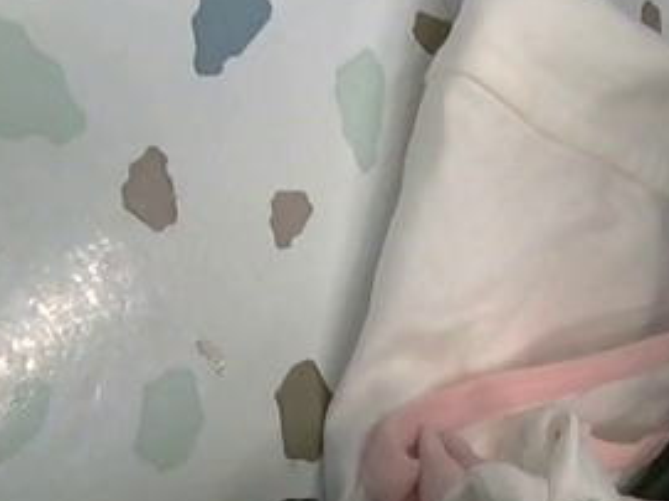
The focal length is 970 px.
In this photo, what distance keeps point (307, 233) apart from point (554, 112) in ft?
0.179

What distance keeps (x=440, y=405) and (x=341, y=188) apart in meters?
0.040

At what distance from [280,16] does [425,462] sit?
0.246 feet

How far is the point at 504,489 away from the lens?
0.465 feet

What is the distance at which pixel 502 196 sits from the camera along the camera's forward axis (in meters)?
0.173

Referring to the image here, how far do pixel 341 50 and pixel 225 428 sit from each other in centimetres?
6.6

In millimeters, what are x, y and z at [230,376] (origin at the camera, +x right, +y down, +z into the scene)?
(-15, 19, 146)

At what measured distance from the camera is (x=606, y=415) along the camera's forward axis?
183 mm

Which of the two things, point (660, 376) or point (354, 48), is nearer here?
point (354, 48)

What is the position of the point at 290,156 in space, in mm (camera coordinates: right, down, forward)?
(-6, -14, 157)

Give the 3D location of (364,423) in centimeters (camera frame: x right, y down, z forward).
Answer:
(0.5, 2.8, 15.7)

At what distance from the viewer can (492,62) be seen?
6.76 inches

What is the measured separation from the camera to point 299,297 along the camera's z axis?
6.15 inches

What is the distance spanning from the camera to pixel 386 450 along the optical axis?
0.518 feet

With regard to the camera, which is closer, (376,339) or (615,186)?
(376,339)

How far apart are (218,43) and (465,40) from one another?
1.77 inches

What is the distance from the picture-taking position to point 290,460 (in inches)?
5.97

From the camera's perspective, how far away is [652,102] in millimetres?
191

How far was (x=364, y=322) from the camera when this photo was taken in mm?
165

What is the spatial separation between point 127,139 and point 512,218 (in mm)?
70
